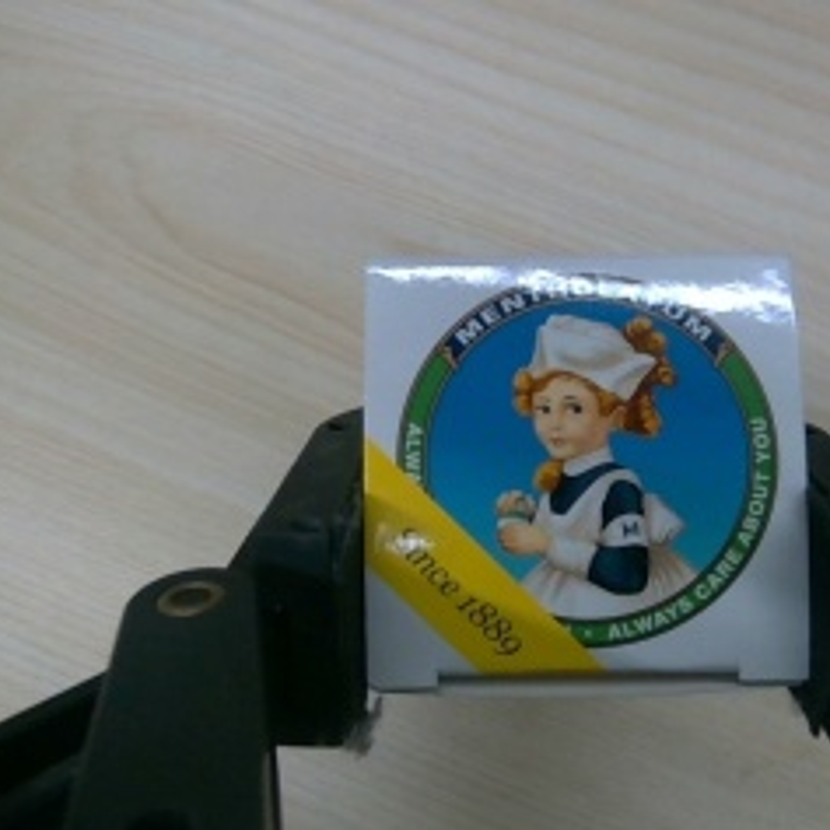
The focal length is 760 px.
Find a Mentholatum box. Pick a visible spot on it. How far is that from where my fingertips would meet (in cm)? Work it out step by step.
Where the fingertips would meet: at (556, 464), depth ≈ 11.2 cm
Mentholatum box: at (586, 443), depth ≈ 8.1 cm
Ahead = object depth - fingertip depth = 8.1 - 11.2 = -3.1 cm
Right of the fingertips ≈ 0.1 cm
Down from the fingertips ≈ -0.4 cm
Distance = √(ahead² + right² + down²) = √((-3.1)² + 0.1² + (-0.4)²) = 3.1 cm
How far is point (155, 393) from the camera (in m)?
0.17
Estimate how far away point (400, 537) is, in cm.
8.1
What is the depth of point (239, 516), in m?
0.17
